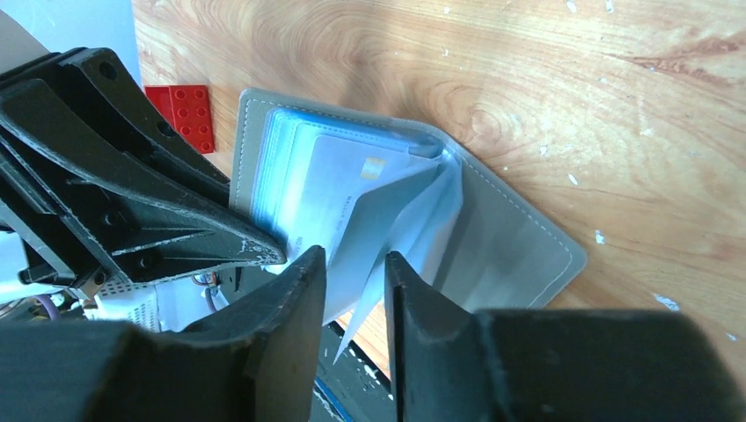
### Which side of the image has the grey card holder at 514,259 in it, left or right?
Right.

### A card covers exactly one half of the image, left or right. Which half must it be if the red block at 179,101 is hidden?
Left.

